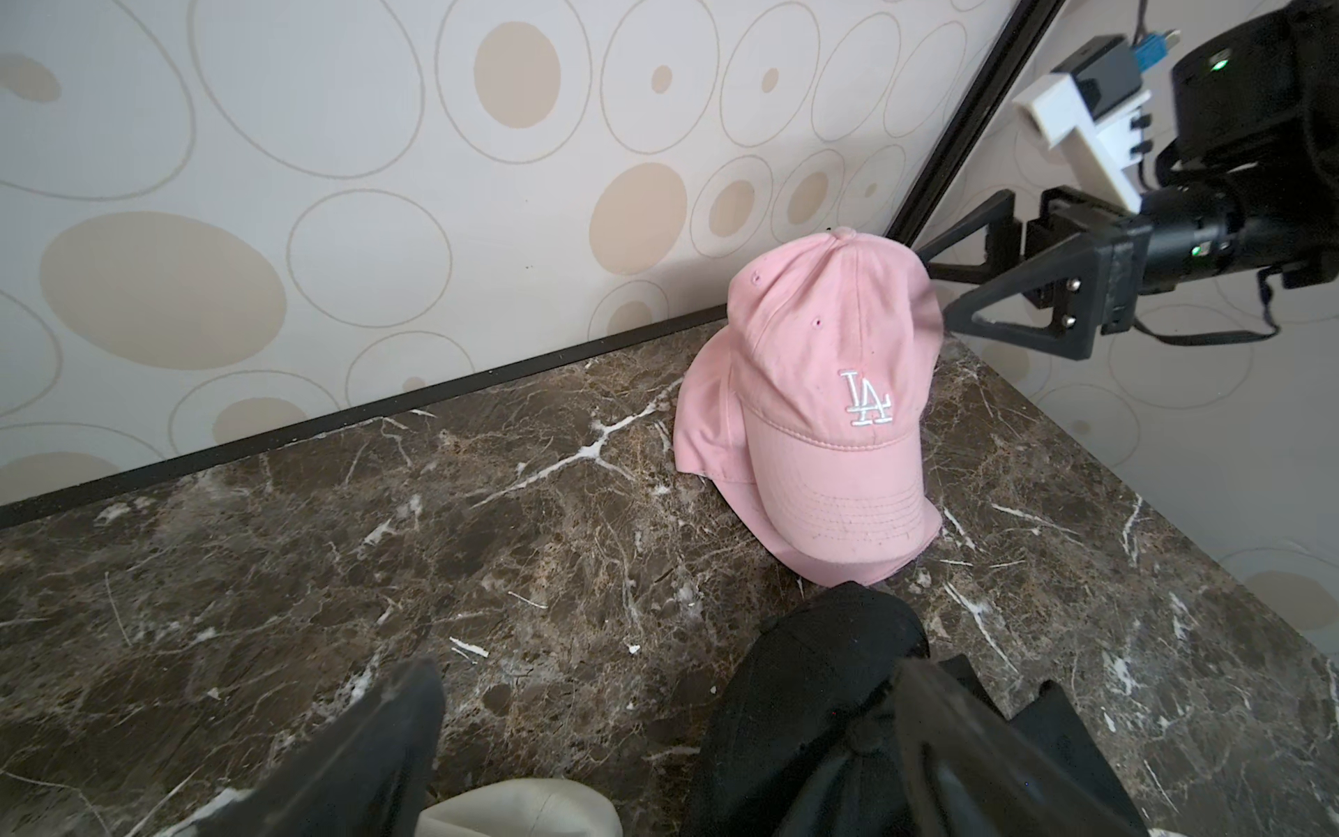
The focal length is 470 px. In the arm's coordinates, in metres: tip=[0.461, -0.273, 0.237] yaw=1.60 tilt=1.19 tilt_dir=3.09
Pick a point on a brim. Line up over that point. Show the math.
Brim: at (844, 503)
Going straight down, the gripper lands at: (592, 785)
Gap right in the image ≈ 0.160 m
Gap up in the image ≈ 0.148 m
Image right, in the arm's axes = (cos(yaw), sin(yaw)) = (cos(1.60), sin(1.60)) = (-0.029, 1.000)
Image up, in the arm's axes = (-sin(yaw), cos(yaw)) = (-1.000, -0.029)
Move = gap right * image right + gap up * image up = 0.160 * (-0.029, 1.000) + 0.148 * (-1.000, -0.029) = (-0.153, 0.156) m
New position = tip + move = (0.461, -0.273) + (-0.153, 0.156) = (0.308, -0.117) m
Distance to move = sqrt((-0.153)^2 + 0.156^2) = 0.219 m
Lined up to begin with (within 0.02 m)? 0.219 >= 0.02, so no
